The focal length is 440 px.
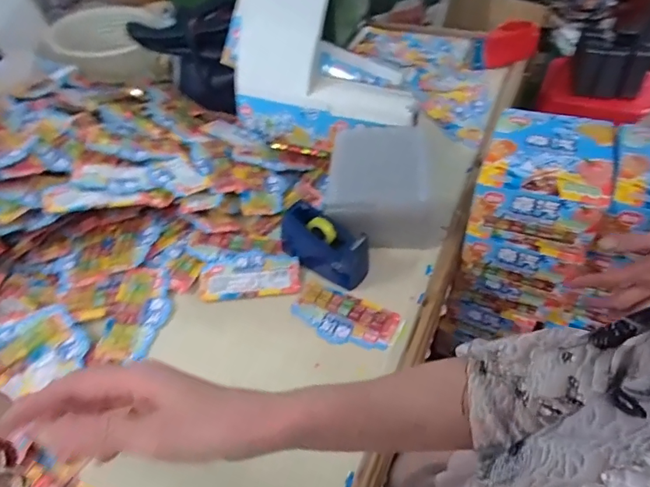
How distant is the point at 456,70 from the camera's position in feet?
3.476

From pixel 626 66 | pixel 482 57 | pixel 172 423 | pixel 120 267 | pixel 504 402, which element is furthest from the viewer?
pixel 626 66

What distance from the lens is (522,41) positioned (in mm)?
1000

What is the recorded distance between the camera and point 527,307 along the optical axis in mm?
704

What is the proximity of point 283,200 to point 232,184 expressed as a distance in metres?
0.090

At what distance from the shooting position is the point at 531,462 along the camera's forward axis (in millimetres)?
267

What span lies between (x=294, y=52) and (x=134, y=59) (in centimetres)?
38.2

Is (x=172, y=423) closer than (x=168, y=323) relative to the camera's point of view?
Yes

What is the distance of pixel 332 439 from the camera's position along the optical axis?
0.988 feet

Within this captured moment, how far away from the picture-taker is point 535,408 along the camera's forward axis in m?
0.294

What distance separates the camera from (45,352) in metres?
0.578

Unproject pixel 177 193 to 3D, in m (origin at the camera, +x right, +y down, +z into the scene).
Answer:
(-0.240, -0.082, 0.720)

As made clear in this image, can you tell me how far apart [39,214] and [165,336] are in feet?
0.896

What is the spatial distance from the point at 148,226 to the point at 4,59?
0.613 metres

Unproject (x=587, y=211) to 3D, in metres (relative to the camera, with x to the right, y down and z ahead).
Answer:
(0.321, -0.039, 0.540)

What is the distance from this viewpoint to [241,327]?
24.29 inches

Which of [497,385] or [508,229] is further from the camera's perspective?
[508,229]

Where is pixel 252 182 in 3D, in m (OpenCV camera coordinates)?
(-0.127, -0.107, 0.777)

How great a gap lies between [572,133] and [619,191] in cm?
12.1

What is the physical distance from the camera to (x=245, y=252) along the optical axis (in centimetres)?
68.9

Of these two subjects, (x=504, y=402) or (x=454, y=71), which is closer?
(x=504, y=402)

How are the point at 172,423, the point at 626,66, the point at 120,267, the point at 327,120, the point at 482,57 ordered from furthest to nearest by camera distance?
the point at 626,66 → the point at 482,57 → the point at 327,120 → the point at 120,267 → the point at 172,423

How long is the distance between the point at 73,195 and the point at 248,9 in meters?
0.588
